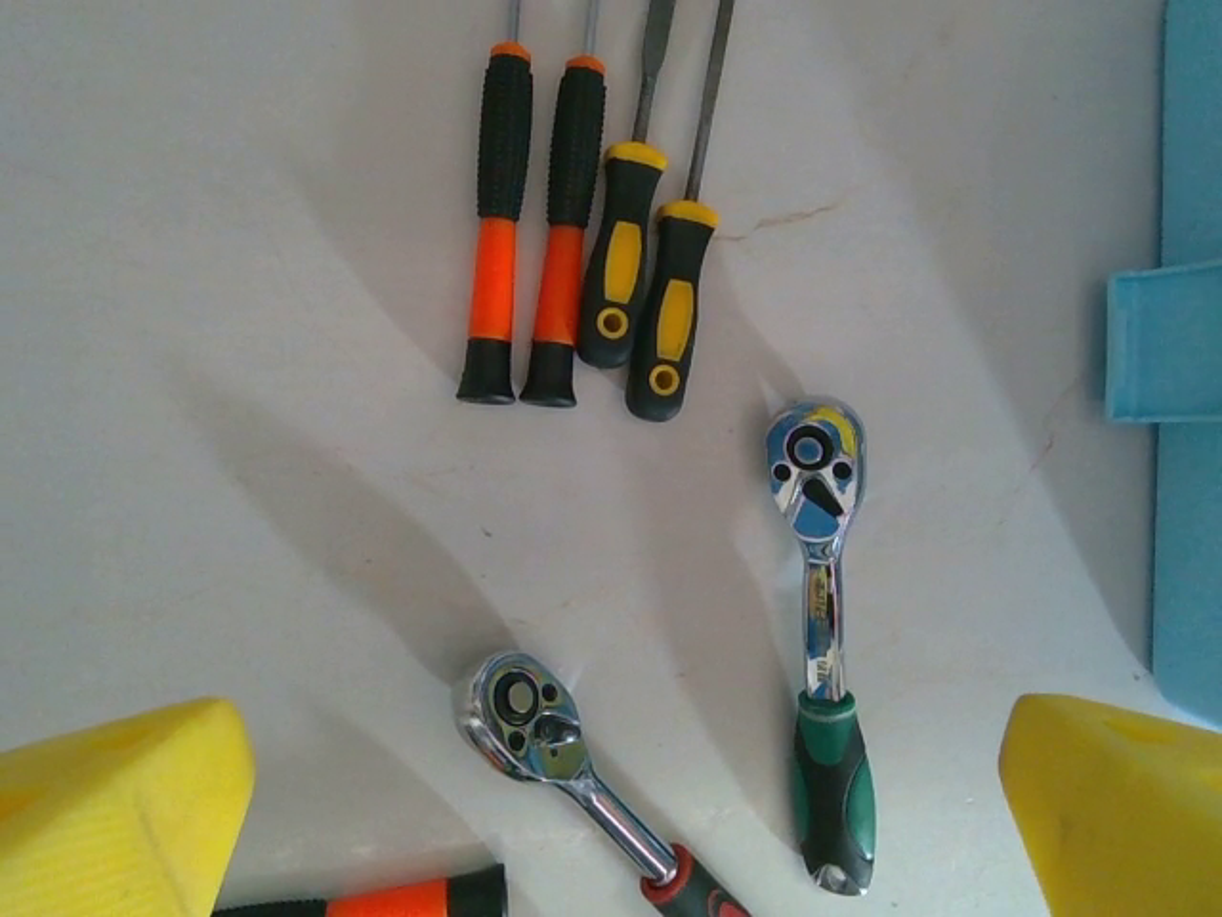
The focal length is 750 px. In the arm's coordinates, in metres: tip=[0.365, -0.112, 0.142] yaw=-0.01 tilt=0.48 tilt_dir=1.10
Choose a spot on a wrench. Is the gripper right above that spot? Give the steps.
Wrench: at (516, 711)
Going straight down, the gripper lands at: (526, 571)
Error right in the picture ≈ -0.005 m
Error up in the picture ≈ -0.034 m
Picture right, in the arm's axes = (cos(yaw), sin(yaw)) = (cos(-0.01), sin(-0.01)) = (1.000, -0.010)
Picture up, in the arm's axes = (-sin(yaw), cos(yaw)) = (0.010, 1.000)
Move = error right × picture right + error up × picture up = -0.005 × (1.000, -0.010) + (-0.034) × (0.010, 1.000) = (-0.005, -0.034) m
Goal = tip + move = (0.365, -0.112) + (-0.005, -0.034) = (0.360, -0.146) m
Length of the move = √((-0.005)² + (-0.034)²) = 0.034 m
Lined up (within 0.02 m)? 0.034 ≥ 0.02, so no
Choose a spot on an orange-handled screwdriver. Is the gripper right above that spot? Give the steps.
Orange-handled screwdriver: at (485, 383)
Going straight down, the gripper lands at: (526, 571)
Error right in the picture ≈ -0.011 m
Error up in the picture ≈ 0.053 m
Picture right, in the arm's axes = (cos(yaw), sin(yaw)) = (cos(-0.01), sin(-0.01)) = (1.000, -0.010)
Picture up, in the arm's axes = (-sin(yaw), cos(yaw)) = (0.010, 1.000)
Move = error right × picture right + error up × picture up = -0.011 × (1.000, -0.010) + 0.053 × (0.010, 1.000) = (-0.010, 0.053) m
Goal = tip + move = (0.365, -0.112) + (-0.010, 0.053) = (0.355, -0.059) m
Length of the move = √((-0.010)² + 0.053²) = 0.054 m
Lined up (within 0.02 m)? 0.054 ≥ 0.02, so no
